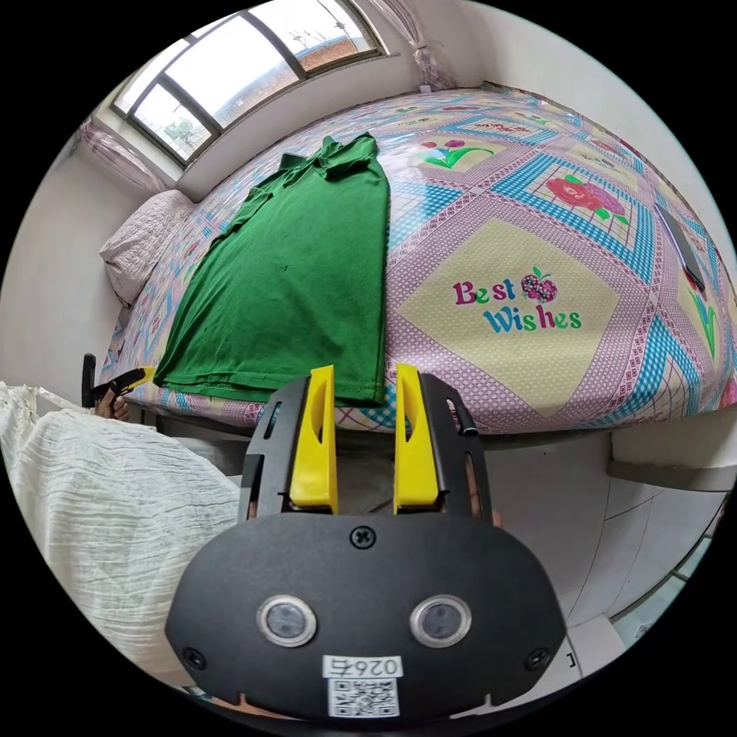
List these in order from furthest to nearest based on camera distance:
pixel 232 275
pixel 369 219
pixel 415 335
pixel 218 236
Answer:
pixel 218 236 > pixel 232 275 > pixel 369 219 > pixel 415 335

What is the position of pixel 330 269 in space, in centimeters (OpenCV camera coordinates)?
(-5.1, -13.3, 25.6)

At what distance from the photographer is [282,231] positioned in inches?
12.84

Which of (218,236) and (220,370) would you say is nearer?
(220,370)

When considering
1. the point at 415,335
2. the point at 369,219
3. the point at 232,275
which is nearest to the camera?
the point at 415,335

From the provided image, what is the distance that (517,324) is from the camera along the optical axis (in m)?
0.173

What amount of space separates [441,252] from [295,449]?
234 millimetres

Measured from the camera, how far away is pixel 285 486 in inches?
2.43

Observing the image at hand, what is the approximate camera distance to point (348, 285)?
0.240 m

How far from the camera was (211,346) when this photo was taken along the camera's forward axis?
0.313 metres

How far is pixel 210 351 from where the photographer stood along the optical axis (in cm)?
31.1

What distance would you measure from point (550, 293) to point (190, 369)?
0.552m

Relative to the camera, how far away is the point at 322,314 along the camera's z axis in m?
0.242

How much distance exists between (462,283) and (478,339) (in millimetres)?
61

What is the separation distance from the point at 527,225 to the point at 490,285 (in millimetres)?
107

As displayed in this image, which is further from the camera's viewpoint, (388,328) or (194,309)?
(194,309)

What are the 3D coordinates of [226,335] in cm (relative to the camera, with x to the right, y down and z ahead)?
(-23.3, -6.2, 30.2)

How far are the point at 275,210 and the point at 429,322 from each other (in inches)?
17.28

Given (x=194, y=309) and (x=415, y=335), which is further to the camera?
(x=194, y=309)

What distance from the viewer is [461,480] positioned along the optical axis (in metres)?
0.063

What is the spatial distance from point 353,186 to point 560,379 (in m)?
0.417

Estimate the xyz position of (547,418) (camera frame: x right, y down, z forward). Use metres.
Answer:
(0.155, 0.039, 0.149)

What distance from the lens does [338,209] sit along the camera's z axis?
29.0 centimetres
